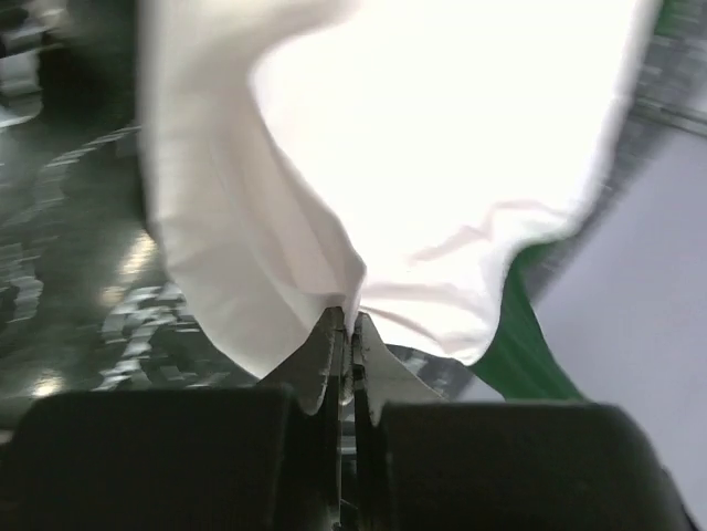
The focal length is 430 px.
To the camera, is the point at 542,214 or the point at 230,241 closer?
the point at 230,241

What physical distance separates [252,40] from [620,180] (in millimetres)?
697

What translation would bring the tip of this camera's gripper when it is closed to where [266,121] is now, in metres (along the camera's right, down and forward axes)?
(-0.045, -0.098, 0.079)

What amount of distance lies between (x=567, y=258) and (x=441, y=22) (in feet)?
1.891

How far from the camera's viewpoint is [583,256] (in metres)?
0.769

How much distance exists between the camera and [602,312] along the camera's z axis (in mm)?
727

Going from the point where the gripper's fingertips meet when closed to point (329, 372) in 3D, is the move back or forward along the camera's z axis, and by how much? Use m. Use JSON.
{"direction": "back", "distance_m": 0.057}

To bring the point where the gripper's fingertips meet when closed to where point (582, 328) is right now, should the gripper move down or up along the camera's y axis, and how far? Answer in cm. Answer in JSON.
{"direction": "down", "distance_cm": 8.1}

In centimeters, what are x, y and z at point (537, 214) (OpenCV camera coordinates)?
(21.0, -6.4, 49.4)

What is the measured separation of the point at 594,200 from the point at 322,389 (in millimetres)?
713

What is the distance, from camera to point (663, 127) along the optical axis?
0.709 m

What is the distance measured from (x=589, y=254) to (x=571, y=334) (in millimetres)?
148

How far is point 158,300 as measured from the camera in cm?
25.4

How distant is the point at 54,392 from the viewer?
0.790ft

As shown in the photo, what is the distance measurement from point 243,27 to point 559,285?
2.378 feet

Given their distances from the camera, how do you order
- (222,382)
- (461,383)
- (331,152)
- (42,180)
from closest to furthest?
(42,180) < (331,152) < (222,382) < (461,383)

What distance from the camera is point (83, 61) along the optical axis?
172 millimetres

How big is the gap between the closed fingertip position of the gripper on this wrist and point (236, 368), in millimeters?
211

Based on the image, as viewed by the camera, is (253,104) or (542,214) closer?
(253,104)

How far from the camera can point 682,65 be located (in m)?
0.610

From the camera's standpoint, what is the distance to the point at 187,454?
3.1 cm

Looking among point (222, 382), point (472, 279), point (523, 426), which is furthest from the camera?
point (472, 279)

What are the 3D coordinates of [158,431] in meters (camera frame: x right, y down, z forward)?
(-0.015, 0.012, 0.032)

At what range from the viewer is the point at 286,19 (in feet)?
0.691

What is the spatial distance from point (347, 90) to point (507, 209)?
0.865 ft

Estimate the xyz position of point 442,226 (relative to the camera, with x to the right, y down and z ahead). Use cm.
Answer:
(8.0, -4.0, 39.6)
